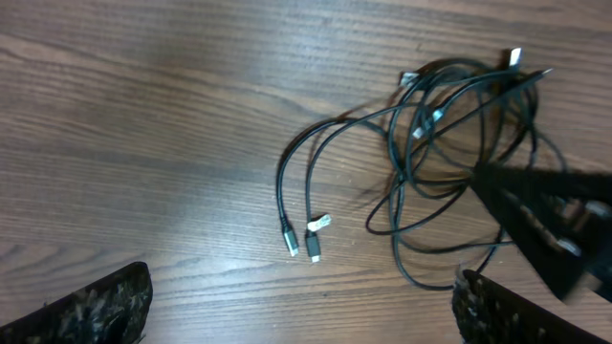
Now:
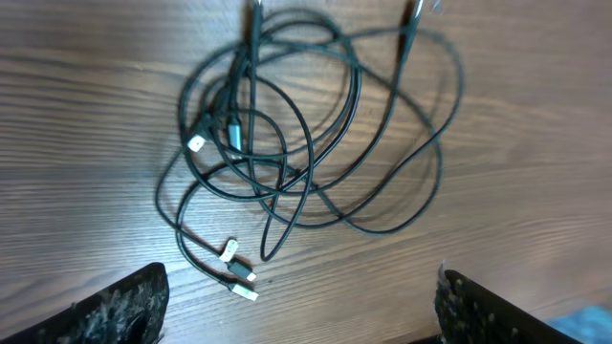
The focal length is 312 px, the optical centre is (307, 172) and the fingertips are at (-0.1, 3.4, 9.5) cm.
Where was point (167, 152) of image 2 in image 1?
[265, 162]
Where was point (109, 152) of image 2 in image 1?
[219, 155]
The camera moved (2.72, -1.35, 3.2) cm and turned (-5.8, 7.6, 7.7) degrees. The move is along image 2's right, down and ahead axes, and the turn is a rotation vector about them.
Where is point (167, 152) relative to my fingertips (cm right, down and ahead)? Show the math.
Same point in image 1: (265, 162)
Lens distortion: small
Corrected for the turn = (265, 162) rotated by (5.8, -7.6, -7.7) degrees = (218, 138)
Shift in x = 218 - 167 = 51 px
Pixels from centre = 218 - 307 = -89 px
Depth = (focal length · move right - pixels from centre · move ahead) / shift = (312 · 2.72 - (-89) · 3.2) / 51 = (848.64 - (-284.8)) / 51 = 1133.44 / 51 = 22.2 cm
Right of the camera = (x - centre x) · depth / focal length = (167 - 307) · 22.2 / 312 = -10.0 cm
Down from the camera = (y - centre y) · depth / focal length = (152 - 172) · 22.2 / 312 = -1.4 cm
From the fingertips = (right, down, depth) - fingertips = (-10.0, -1.4, 22.2) - (-0.1, 3.4, 9.5) = (-9.9, -4.8, 12.7) cm
Would the fingertips close on that exact spot? no
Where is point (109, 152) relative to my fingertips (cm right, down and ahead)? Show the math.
Same point in image 1: (219, 155)
Lens distortion: small
Corrected for the turn = (219, 155) rotated by (5.8, -7.6, -7.7) degrees = (168, 137)
Shift in x = 168 - 109 = 59 px
Pixels from centre = 168 - 307 = -139 px
Depth = (focal length · move right - pixels from centre · move ahead) / shift = (312 · 2.72 - (-139) · 3.2) / 59 = (848.64 - (-444.8)) / 59 = 1293.44 / 59 = 21.9 cm
Right of the camera = (x - centre x) · depth / focal length = (109 - 307) · 21.9 / 312 = -13.9 cm
Down from the camera = (y - centre y) · depth / focal length = (152 - 172) · 21.9 / 312 = -1.4 cm
From the fingertips = (right, down, depth) - fingertips = (-13.9, -1.4, 21.9) - (-0.1, 3.4, 9.5) = (-13.8, -4.8, 12.4) cm
Would the fingertips close on that exact spot? no
